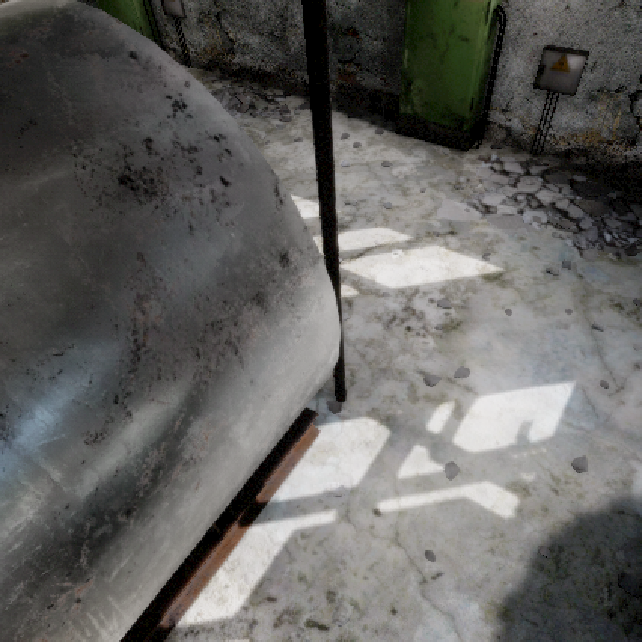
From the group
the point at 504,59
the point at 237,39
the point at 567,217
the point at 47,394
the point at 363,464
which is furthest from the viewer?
the point at 237,39

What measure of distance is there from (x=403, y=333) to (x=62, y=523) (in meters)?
4.49

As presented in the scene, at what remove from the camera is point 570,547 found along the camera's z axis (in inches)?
163

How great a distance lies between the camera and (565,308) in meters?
6.04

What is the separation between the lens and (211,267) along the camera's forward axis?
2.55 m

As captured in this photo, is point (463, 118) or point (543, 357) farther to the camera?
point (463, 118)

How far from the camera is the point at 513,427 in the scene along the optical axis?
16.3 ft

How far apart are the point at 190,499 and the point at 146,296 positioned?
1187 mm

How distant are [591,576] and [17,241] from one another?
4.80 m

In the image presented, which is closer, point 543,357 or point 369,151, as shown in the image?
point 543,357

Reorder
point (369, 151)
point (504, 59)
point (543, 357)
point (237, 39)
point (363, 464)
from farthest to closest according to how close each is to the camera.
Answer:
point (237, 39) → point (369, 151) → point (504, 59) → point (543, 357) → point (363, 464)

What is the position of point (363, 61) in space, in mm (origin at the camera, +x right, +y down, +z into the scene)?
(799, -4697, 9209)

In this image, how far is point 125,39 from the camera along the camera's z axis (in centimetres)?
273

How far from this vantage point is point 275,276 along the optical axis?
9.33 feet

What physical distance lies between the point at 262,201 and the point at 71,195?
0.98m

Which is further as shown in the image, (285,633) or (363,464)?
(363,464)

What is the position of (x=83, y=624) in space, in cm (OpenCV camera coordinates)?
(-116, 150, 227)

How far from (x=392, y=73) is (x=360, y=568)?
8290 mm

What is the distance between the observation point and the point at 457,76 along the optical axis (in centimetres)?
792

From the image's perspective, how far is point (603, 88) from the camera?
286 inches

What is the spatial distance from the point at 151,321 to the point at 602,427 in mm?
4675

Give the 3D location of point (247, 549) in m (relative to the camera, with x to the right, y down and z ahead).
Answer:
(-0.67, 2.13, 4.33)

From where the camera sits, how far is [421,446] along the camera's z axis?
490 centimetres
